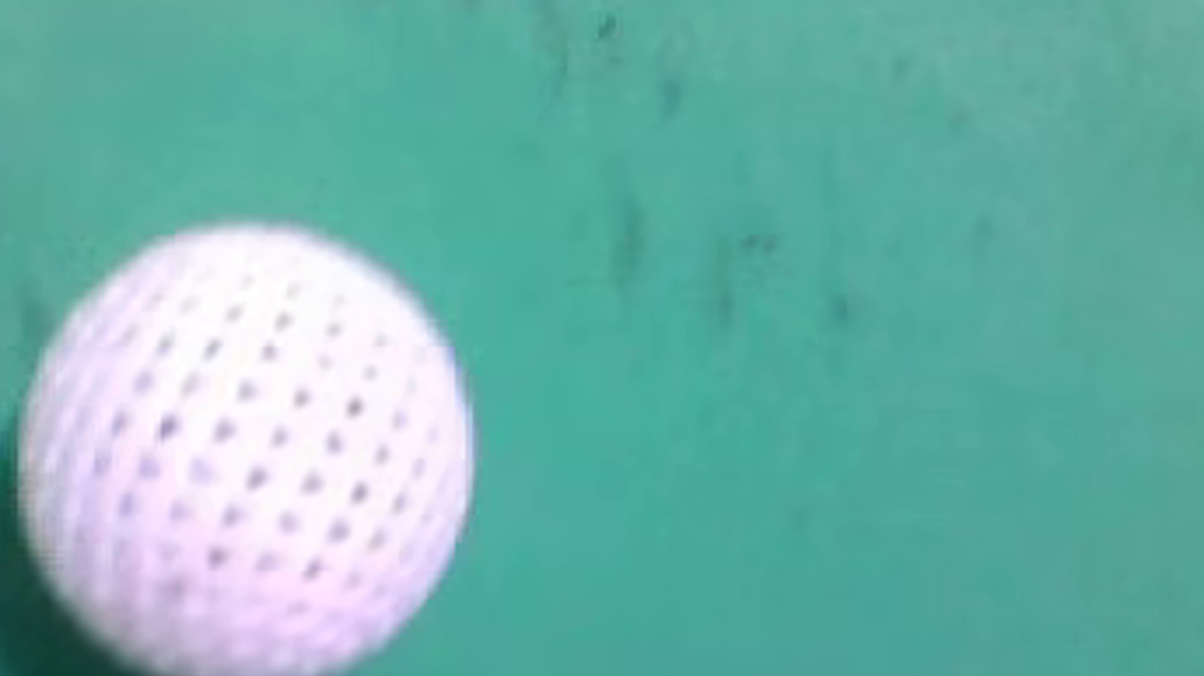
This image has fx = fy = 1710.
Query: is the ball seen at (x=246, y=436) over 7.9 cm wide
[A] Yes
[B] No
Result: B
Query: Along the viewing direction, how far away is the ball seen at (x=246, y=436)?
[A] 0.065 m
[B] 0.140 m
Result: B
